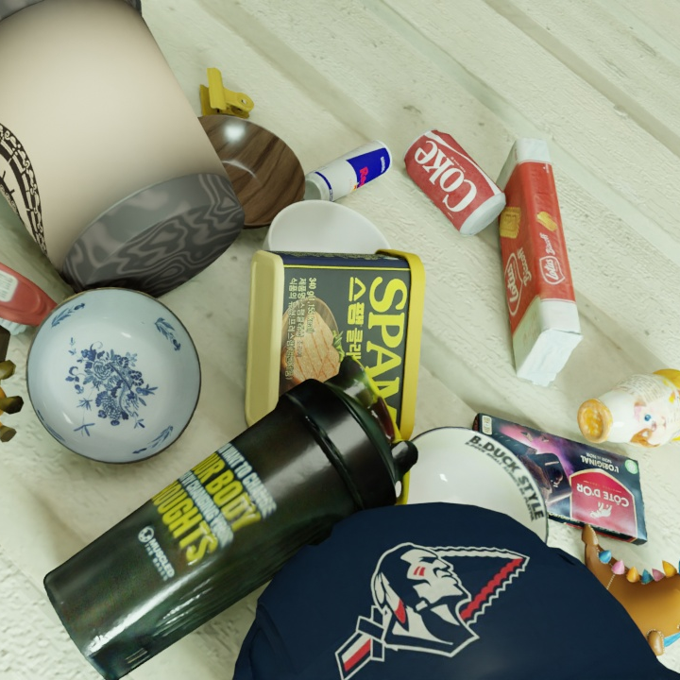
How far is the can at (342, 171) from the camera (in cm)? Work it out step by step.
Endpoints: (303, 197), (390, 153)
Physical span ≈ 8.7 cm
Span in pixels = sqrt((390 - 303)^2 + (197 - 153)^2) = 97 px
Focal length ≈ 870 px
Depth = focal length * physical span / span in pixels = 870 * 8.7 / 97 = 78.0 cm
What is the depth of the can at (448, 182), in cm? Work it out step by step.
Endpoints: (415, 140), (491, 223)
Physical span ≈ 10.5 cm
Span in pixels = sqrt((491 - 415)^2 + (223 - 140)^2) = 113 px
Depth = focal length * physical span / span in pixels = 870 * 10.5 / 113 = 80.8 cm
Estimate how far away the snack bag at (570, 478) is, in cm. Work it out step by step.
Endpoints: (473, 429), (639, 480)
Physical span ≈ 13.8 cm
Span in pixels = sqrt((639 - 473)^2 + (480 - 429)^2) = 174 px
Depth = focal length * physical span / span in pixels = 870 * 13.8 / 174 = 69.0 cm
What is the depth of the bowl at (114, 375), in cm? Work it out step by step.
Endpoints: (26, 375), (201, 375)
Physical span ≈ 11.6 cm
Span in pixels = 201 - 26 = 175 px
Depth = focal length * physical span / span in pixels = 870 * 11.6 / 175 = 57.7 cm
